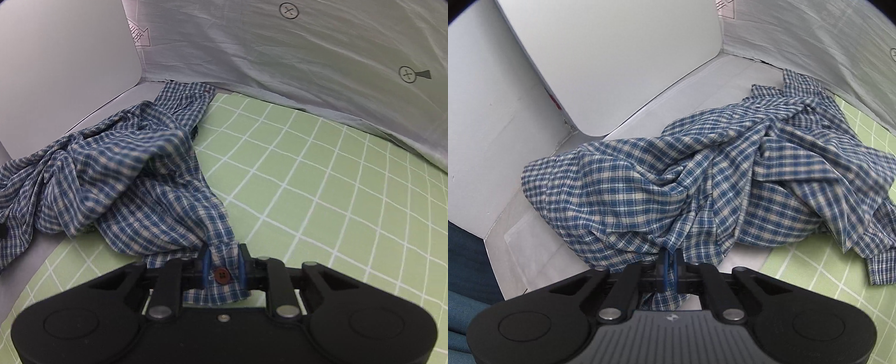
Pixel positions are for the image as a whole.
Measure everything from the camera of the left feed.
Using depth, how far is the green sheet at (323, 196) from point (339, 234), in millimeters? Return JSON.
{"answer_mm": 45}
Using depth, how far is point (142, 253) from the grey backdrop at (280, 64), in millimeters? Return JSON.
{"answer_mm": 326}
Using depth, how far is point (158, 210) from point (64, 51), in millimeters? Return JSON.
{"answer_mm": 428}
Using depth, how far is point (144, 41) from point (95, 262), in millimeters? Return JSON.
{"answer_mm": 500}
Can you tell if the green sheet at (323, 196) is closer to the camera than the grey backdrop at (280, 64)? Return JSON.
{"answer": true}
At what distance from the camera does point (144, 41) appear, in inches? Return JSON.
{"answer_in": 17.0}
